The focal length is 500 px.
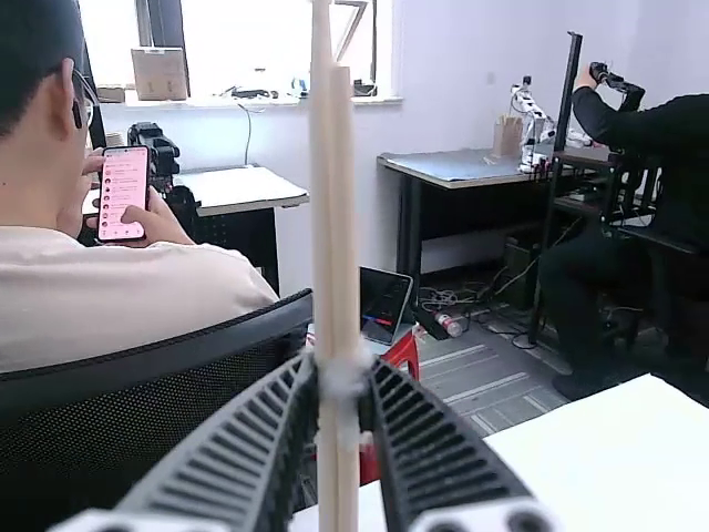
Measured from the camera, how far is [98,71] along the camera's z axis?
1.862 meters

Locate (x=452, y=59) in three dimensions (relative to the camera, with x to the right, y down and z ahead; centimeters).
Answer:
(47.2, -101.5, 245.2)

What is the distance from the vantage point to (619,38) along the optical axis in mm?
2856

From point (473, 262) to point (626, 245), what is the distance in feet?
3.778

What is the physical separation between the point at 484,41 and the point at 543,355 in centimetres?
155.0

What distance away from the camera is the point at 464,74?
2.512 metres

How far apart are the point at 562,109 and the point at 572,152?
0.185 metres

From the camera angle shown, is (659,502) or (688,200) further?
(688,200)

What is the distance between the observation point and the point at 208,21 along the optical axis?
6.415ft

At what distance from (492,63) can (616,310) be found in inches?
53.48

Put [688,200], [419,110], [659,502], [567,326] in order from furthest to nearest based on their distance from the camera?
[419,110], [567,326], [688,200], [659,502]

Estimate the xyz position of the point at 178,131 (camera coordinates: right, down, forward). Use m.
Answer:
(-0.705, -0.541, 1.999)

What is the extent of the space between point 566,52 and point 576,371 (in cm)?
179.3

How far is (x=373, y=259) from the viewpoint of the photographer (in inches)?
101.65

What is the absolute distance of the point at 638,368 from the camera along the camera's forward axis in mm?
2010

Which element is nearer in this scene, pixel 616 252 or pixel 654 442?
pixel 654 442

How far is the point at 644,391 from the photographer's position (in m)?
0.653

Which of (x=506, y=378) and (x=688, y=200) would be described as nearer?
(x=688, y=200)

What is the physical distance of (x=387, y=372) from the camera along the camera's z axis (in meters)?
0.122

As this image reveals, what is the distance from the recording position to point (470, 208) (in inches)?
100.44

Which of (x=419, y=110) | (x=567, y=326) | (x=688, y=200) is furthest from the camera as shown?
(x=419, y=110)

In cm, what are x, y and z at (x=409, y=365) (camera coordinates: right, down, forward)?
(16.4, 30.1, 153.2)

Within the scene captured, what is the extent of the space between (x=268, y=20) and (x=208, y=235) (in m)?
0.927
